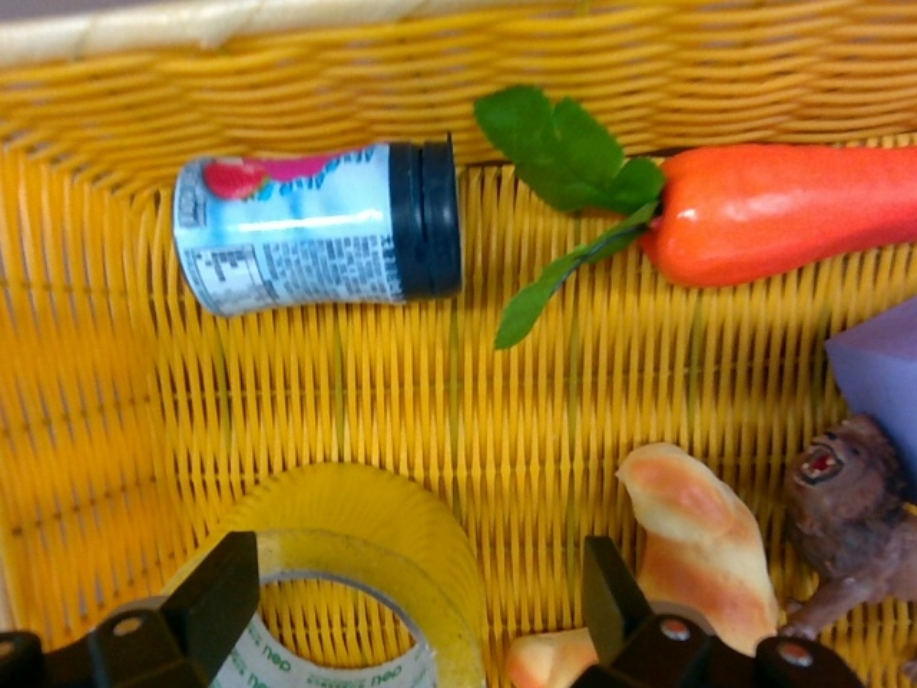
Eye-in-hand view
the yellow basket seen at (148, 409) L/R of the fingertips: left
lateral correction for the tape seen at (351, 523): left
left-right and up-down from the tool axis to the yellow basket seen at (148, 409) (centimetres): 11 left, 3 up
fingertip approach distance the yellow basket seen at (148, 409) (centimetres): 5
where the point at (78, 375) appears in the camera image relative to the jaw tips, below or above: above
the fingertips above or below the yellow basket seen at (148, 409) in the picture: below
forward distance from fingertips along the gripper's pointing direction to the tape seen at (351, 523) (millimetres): 12
